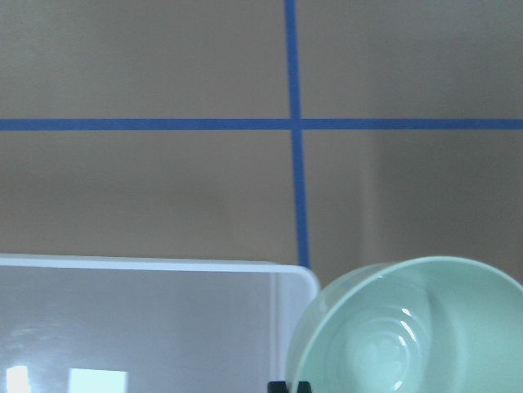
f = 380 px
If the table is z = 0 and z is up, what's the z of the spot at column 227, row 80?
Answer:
It's 0 millimetres up.
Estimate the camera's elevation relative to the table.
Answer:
The camera is at 336 millimetres.
